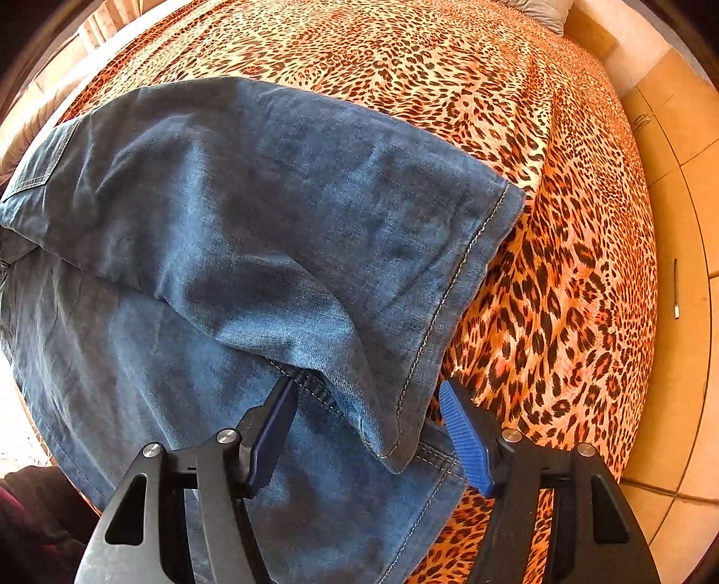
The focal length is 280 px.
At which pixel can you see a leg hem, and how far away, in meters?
(463,292), 0.152 meters

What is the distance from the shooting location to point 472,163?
155 mm

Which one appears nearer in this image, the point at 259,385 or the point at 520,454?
the point at 520,454

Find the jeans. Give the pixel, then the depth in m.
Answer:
(202, 224), 0.127 m

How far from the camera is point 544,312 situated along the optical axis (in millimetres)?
167

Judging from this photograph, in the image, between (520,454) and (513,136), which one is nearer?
(520,454)

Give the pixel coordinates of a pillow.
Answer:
(534, 9)

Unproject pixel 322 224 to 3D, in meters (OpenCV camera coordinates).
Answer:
(-0.025, -0.049, 0.158)

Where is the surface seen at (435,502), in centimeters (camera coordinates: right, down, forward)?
(4.1, 11.4, 12.8)

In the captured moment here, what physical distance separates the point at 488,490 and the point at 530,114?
351 millimetres

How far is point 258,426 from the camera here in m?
0.08

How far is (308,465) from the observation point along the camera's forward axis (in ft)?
0.44

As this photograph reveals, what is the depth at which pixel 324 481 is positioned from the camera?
13.3cm

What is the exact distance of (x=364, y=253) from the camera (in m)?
0.16

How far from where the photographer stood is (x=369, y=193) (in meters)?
0.16

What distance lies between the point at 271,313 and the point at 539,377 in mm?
178

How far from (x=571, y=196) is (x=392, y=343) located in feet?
0.76

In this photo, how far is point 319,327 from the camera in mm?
133

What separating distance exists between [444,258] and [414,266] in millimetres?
19

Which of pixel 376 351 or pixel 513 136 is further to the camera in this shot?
pixel 513 136
